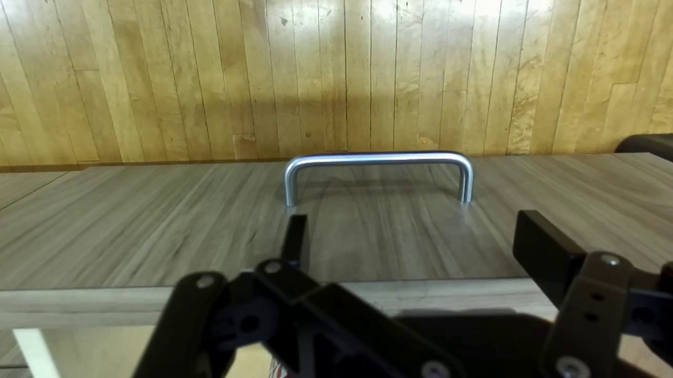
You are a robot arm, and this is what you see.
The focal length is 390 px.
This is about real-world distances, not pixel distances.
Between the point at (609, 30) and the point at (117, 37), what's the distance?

111.2cm.

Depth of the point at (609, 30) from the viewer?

87.2cm.

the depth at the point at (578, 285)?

9.9cm.

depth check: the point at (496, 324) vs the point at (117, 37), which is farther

The point at (117, 37).

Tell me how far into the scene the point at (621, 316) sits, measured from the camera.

8.8cm.

